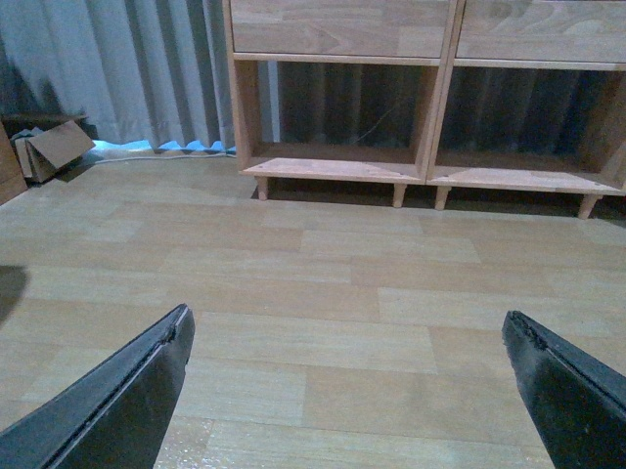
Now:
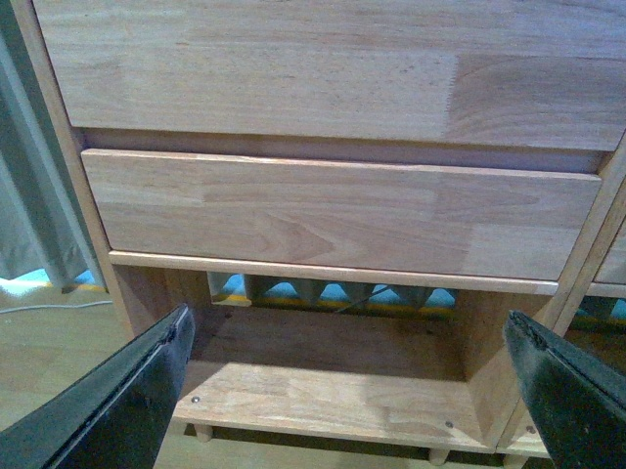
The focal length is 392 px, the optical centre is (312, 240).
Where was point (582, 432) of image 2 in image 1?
on the gripper
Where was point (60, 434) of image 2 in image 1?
on the gripper
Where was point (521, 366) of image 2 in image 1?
on the gripper
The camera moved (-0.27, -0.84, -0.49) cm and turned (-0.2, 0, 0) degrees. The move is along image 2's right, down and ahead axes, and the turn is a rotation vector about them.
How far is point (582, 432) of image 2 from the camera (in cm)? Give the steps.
Match in image 1: it moves with the camera, so can't triangulate
Depth: about 7.6 cm
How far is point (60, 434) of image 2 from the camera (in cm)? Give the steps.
Match in image 1: it moves with the camera, so can't triangulate
Depth: about 6.0 cm
